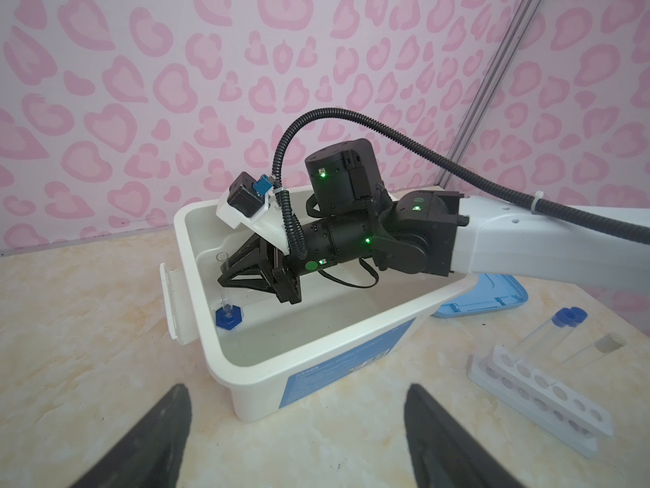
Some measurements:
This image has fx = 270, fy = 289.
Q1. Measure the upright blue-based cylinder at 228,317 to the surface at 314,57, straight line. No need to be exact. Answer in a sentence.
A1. The estimated distance from the surface at 314,57 to the upright blue-based cylinder at 228,317 is 0.48 m.

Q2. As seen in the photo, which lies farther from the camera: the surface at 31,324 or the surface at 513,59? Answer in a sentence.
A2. Of the surface at 31,324 and the surface at 513,59, the one farther from the camera is the surface at 513,59.

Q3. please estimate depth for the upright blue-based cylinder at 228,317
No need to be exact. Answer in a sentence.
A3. The range from the camera to the upright blue-based cylinder at 228,317 is 0.41 m.

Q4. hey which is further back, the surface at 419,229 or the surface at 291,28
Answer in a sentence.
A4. For the surface at 419,229 versus the surface at 291,28, the deeper object is the surface at 291,28.

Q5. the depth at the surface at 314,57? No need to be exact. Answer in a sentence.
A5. The estimated depth of the surface at 314,57 from the camera is 0.53 m.

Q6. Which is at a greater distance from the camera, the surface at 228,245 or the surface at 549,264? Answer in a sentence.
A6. Out of the surface at 228,245 and the surface at 549,264, the one further from the camera is the surface at 228,245.

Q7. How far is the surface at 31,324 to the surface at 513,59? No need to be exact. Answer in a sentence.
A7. The vector from the surface at 31,324 to the surface at 513,59 has a length of 1.13 m.

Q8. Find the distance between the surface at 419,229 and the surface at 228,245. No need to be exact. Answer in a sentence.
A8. The surface at 419,229 and the surface at 228,245 sit about 0.26 m from each other.

